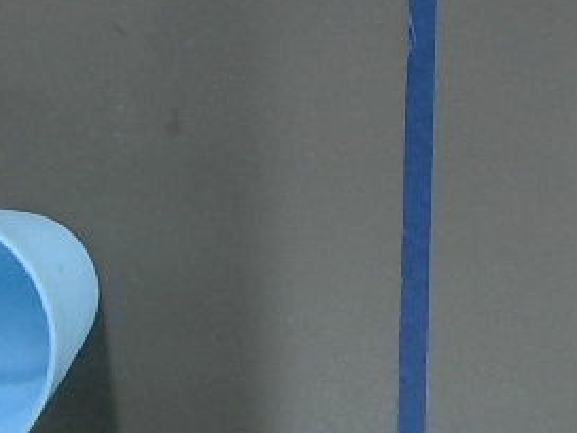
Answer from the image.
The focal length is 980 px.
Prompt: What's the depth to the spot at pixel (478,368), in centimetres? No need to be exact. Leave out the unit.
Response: 35

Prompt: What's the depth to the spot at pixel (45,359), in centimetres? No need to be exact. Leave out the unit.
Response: 36

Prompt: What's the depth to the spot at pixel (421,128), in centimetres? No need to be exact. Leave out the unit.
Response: 35

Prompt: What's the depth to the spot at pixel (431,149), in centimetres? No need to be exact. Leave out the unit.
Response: 35

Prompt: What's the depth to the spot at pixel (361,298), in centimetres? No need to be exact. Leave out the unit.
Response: 35

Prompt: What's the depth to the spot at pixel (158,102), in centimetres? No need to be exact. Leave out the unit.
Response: 35

